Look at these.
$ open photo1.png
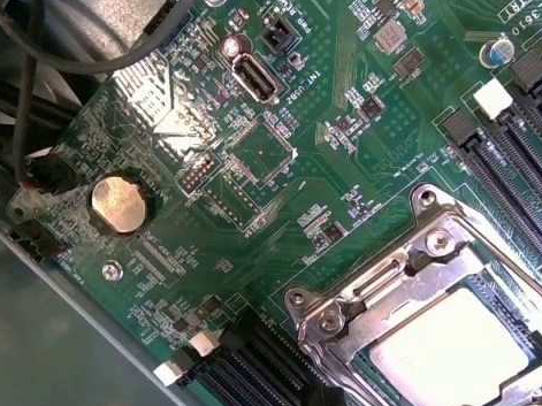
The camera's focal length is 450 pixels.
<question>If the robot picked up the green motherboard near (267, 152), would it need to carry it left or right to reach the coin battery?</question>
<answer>left</answer>
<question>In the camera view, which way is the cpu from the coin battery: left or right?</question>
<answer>right</answer>
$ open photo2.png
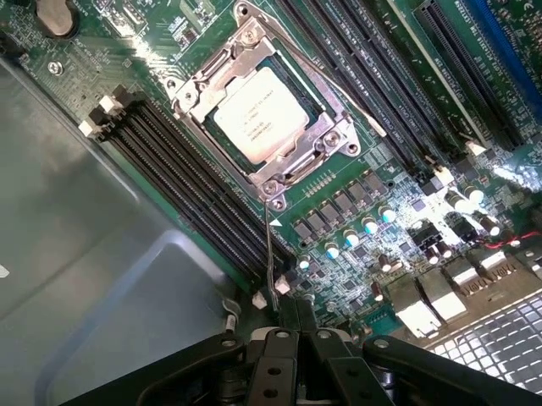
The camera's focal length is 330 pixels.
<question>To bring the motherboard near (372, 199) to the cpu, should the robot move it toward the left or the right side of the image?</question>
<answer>left</answer>
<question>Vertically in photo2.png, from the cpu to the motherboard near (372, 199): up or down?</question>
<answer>down</answer>
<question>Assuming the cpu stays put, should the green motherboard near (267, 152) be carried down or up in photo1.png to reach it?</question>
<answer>down</answer>
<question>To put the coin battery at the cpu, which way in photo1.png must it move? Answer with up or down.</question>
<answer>down</answer>
